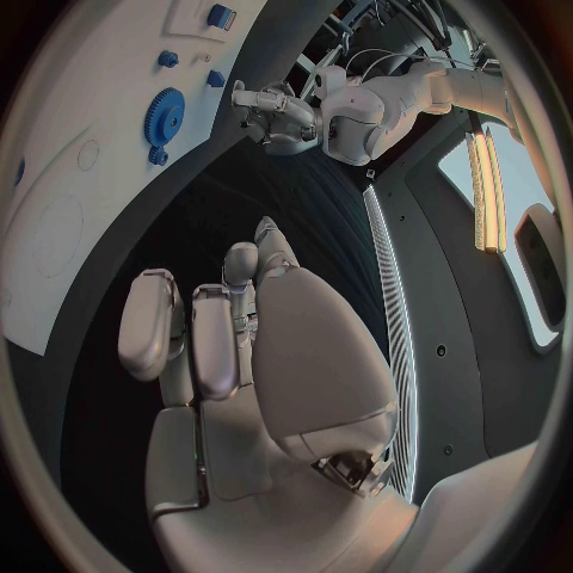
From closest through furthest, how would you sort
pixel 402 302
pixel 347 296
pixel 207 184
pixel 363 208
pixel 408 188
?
1. pixel 207 184
2. pixel 347 296
3. pixel 402 302
4. pixel 408 188
5. pixel 363 208

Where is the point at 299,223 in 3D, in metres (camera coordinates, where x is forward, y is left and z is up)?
(0.993, -0.106, 0.320)

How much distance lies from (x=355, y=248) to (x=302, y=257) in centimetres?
79.5

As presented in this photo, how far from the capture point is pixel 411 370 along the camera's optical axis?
105.5cm

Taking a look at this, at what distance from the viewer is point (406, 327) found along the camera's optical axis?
48.81 inches

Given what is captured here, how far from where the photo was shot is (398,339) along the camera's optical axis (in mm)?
1223

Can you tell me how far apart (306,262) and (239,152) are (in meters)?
0.723

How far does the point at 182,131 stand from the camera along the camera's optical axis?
0.175m

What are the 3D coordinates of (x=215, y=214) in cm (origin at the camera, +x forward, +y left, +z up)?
(64.5, 29.3, 25.4)

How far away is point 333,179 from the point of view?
6.041 feet

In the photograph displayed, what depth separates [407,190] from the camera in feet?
5.636

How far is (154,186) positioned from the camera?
0.636 feet

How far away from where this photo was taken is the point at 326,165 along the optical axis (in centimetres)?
191.0

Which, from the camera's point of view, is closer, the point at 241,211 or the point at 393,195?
the point at 241,211

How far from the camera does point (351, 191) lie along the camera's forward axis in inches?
85.70

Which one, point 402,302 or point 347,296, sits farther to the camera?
point 402,302

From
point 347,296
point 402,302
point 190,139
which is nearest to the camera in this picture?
point 190,139

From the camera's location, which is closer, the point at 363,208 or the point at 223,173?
the point at 223,173

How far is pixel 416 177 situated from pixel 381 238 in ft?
3.181

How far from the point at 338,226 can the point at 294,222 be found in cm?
60.5

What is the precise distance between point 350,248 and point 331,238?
27.9cm

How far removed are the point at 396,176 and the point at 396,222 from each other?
84.1cm

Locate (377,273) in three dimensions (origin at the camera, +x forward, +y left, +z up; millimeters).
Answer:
(1625, -1073, 113)
